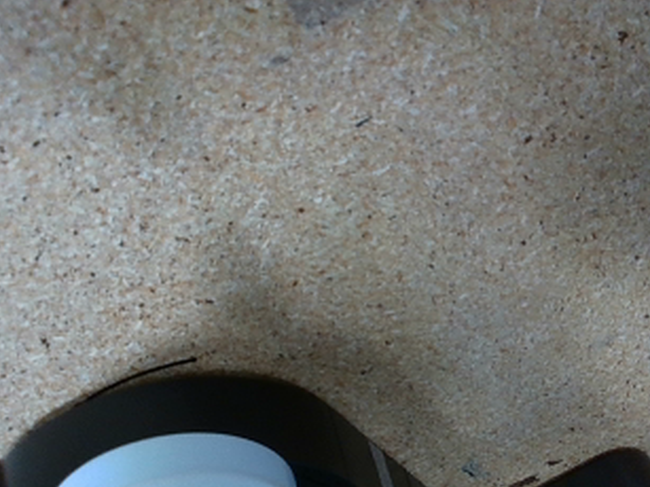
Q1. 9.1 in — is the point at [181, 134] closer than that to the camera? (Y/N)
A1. Y.

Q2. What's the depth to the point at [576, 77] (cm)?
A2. 15.4 cm.

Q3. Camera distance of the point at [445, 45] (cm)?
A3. 14.2 cm.

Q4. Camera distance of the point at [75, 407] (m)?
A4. 0.181 m.

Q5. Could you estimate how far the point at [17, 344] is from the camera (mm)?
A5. 168 mm.

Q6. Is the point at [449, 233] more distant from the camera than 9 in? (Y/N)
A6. N.

